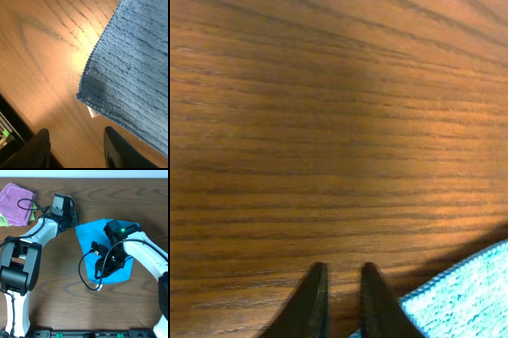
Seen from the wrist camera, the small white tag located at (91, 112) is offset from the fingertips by 0.020 meters to the right.
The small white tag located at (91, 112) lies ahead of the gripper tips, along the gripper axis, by 0.075 meters.
